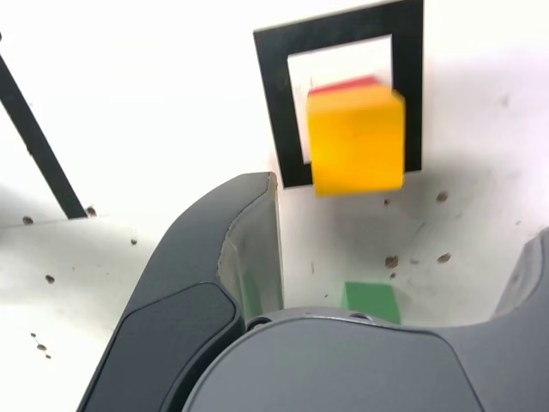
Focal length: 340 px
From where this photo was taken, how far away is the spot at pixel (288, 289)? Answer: ~29.5 centimetres
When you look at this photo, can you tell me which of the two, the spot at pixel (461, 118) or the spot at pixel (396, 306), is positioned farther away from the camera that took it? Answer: the spot at pixel (396, 306)
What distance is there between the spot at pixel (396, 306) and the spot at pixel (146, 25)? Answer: ~26.6 centimetres
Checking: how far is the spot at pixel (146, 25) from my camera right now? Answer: ~20.4 centimetres
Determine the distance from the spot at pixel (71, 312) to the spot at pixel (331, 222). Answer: ~28.5 centimetres
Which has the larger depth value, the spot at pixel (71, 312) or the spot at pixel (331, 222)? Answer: the spot at pixel (71, 312)
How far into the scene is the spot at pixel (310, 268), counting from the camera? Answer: ~28.1 centimetres
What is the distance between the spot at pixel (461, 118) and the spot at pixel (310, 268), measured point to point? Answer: ~15.6 centimetres
